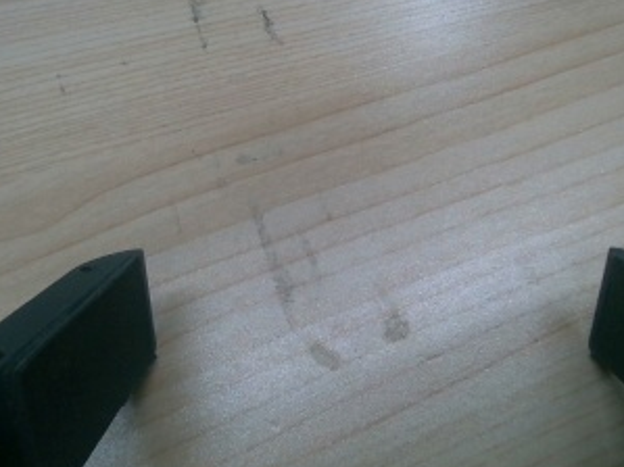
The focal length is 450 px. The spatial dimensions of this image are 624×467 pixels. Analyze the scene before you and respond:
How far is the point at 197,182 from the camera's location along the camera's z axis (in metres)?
0.149

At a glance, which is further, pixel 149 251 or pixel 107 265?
pixel 149 251

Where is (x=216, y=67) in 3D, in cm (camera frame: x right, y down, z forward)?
(-3.5, -6.1, 16.8)

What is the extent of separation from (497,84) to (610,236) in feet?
0.220

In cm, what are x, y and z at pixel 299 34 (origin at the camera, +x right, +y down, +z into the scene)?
(-0.5, -7.6, 17.5)

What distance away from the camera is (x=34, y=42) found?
0.562 feet

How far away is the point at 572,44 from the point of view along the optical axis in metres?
0.175

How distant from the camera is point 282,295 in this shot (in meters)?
0.135

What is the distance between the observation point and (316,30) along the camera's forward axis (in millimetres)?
175

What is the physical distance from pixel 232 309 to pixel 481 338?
7.3cm

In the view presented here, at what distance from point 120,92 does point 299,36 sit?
0.227 feet

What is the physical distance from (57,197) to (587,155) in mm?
178

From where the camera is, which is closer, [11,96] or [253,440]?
[253,440]

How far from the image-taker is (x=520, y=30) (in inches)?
6.99

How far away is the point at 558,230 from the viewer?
144 mm

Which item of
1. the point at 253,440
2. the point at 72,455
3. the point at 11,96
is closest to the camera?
the point at 72,455

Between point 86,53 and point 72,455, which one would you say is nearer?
point 72,455

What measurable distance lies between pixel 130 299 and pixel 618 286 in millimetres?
97

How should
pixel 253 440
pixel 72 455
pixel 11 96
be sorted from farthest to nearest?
pixel 11 96, pixel 253 440, pixel 72 455

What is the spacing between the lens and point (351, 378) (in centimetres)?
12.6

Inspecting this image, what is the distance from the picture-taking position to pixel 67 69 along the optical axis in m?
0.167

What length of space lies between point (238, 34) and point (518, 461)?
0.558 feet

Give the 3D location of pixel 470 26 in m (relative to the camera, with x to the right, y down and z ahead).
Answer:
(0.063, -0.082, 0.178)
